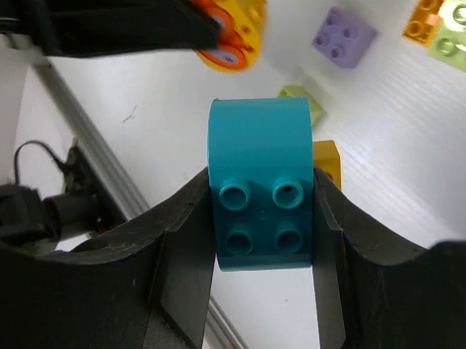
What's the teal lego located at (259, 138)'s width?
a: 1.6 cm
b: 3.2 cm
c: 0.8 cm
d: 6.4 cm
b: 3.2 cm
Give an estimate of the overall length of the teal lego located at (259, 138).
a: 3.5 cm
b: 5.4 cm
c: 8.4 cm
b: 5.4 cm
